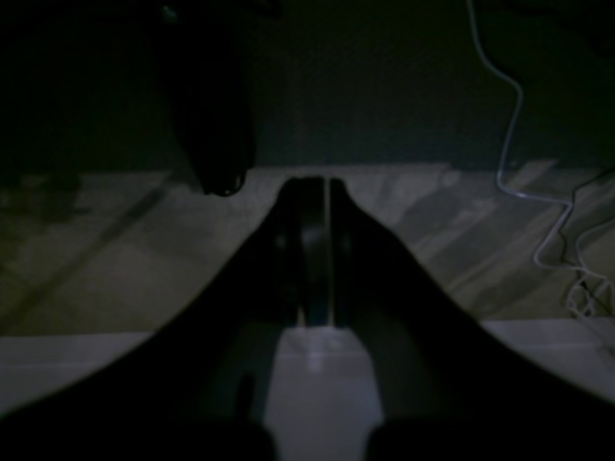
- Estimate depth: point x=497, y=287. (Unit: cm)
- It's 67.8 cm away.
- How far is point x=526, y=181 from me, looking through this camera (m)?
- Close to 0.514 m.
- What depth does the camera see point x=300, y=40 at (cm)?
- The camera is 38.9 cm from point x=300, y=40.
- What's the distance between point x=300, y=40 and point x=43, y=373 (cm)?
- The distance is about 79.0 cm.
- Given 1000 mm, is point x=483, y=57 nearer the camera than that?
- yep
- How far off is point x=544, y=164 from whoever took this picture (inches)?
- Point x=544, y=164 sits about 19.5 in away.
